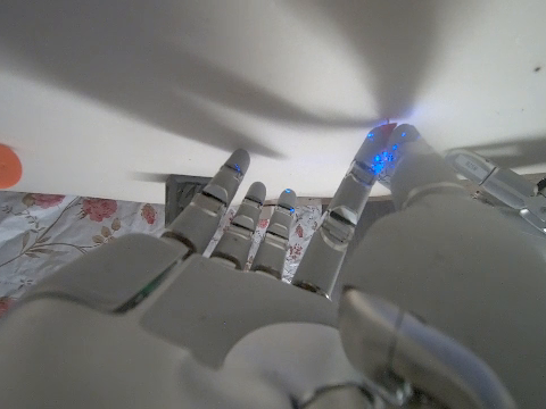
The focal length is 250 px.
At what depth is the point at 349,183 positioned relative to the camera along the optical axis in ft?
0.39

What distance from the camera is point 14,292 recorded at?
1.519 ft

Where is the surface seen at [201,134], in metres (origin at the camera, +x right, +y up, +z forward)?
(-0.044, 0.040, 0.162)

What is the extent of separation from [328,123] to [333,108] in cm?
1.7

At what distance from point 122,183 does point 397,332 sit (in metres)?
0.34

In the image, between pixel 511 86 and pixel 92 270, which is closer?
pixel 92 270

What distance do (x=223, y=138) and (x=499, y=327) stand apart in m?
0.16

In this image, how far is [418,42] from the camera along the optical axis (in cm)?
8.3

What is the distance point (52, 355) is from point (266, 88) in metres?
0.10

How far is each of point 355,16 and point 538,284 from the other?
0.244 ft

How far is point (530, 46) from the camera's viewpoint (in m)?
0.09

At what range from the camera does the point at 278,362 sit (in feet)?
0.17

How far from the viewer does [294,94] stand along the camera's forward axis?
0.12m

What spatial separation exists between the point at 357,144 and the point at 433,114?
0.06 meters

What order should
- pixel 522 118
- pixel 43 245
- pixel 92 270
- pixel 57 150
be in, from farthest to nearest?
pixel 43 245
pixel 57 150
pixel 522 118
pixel 92 270

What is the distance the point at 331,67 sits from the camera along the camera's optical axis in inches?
3.80

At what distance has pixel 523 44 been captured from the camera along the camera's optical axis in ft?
0.28

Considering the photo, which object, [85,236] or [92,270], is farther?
[85,236]

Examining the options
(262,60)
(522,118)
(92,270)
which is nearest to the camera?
(92,270)

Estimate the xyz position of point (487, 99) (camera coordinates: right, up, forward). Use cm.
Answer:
(10.5, 4.7, 12.1)

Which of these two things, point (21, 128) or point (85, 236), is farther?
point (85, 236)

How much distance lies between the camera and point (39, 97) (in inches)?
4.60

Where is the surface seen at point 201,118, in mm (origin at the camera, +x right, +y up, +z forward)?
(-37, 42, 139)
